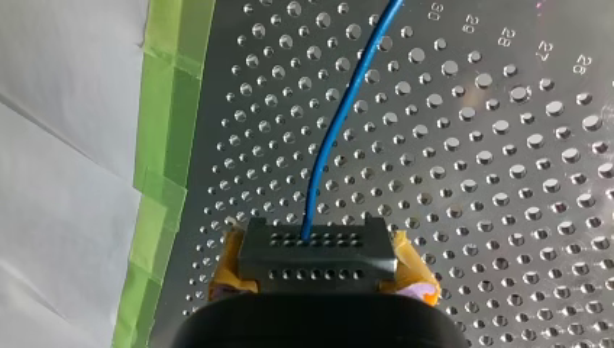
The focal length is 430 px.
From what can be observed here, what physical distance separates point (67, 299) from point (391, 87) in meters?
0.44

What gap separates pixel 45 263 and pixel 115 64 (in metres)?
0.28

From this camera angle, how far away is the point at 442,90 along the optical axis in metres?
0.25

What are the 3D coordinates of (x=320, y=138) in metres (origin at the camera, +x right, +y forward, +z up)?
(0.008, 0.294, 0.032)

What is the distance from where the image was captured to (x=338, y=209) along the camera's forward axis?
12.22 inches

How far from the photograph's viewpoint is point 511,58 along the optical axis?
0.23m

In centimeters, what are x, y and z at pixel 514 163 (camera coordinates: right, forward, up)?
(11.9, 25.4, 1.3)

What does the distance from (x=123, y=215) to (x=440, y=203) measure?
281 mm

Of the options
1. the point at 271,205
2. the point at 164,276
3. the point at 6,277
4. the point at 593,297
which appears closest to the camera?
the point at 593,297

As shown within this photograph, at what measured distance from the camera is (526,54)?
9.12 inches

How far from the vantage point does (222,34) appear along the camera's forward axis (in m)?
0.29

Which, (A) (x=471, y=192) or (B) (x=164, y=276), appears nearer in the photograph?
(A) (x=471, y=192)

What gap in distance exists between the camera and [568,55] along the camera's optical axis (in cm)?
22.5

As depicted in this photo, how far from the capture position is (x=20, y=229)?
489 mm

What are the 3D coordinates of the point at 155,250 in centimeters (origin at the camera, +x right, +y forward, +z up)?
(-14.0, 39.9, -5.8)

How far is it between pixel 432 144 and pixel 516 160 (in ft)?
0.16

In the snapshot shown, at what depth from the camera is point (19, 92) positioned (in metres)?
0.39

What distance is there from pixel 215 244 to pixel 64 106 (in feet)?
0.57

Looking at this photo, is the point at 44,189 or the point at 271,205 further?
the point at 44,189

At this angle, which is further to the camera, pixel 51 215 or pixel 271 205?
pixel 51 215

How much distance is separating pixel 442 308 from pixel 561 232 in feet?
0.31

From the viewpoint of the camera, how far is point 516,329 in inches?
11.61

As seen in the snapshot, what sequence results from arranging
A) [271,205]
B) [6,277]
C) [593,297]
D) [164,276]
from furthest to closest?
[6,277], [164,276], [271,205], [593,297]
